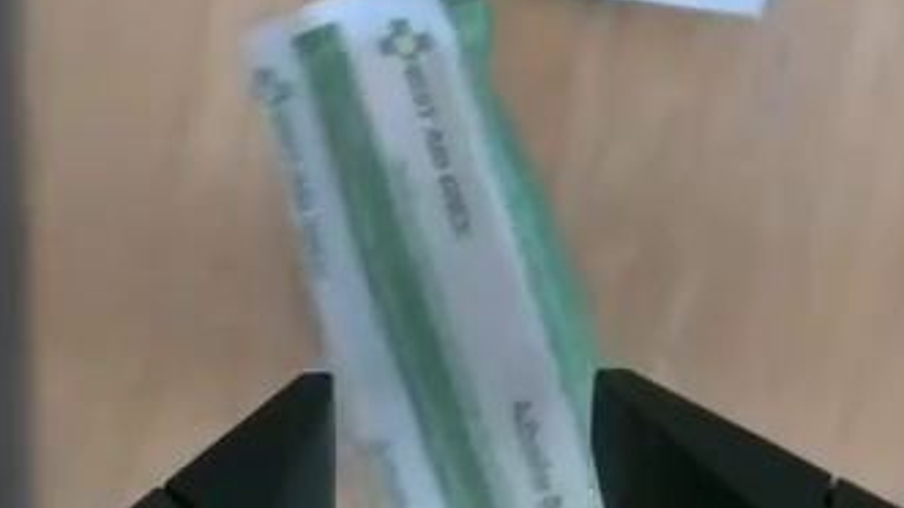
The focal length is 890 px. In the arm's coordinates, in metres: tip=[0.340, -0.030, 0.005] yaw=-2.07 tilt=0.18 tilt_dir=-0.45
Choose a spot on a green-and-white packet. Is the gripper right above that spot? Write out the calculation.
Green-and-white packet: pixel (462, 359)
Where the gripper would land: (452, 379)
Offset right in the image ≈ 0.002 m
Offset up in the image ≈ 0.003 m
Image right, in the arm's axes = (cos(yaw), sin(yaw)) = (cos(-2.07), sin(-2.07)) = (-0.479, -0.878)
Image up, in the arm's axes = (-sin(yaw), cos(yaw)) = (0.878, -0.479)
Move = offset right × image right + offset up × image up = 0.002 × (-0.479, -0.878) + 0.003 × (0.878, -0.479) = (0.002, -0.003) m
Goal = tip + move = (0.340, -0.030) + (0.002, -0.003) = (0.342, -0.033) m
Distance to move = √(0.002² + (-0.003)²) = 0.004 m
Lined up (within 0.02 m)? 0.004 < 0.02, so yes
